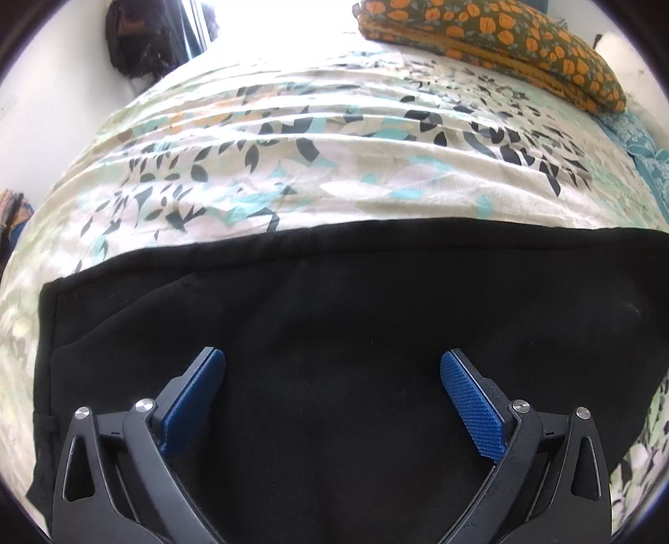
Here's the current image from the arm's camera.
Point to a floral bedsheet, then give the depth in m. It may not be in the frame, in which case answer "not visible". (292,167), 0.18 m
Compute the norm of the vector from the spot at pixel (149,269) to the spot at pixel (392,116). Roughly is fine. approximately 0.25 m
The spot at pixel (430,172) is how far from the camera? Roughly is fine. approximately 0.17 m
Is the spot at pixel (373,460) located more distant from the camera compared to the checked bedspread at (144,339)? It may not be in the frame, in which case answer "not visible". not visible
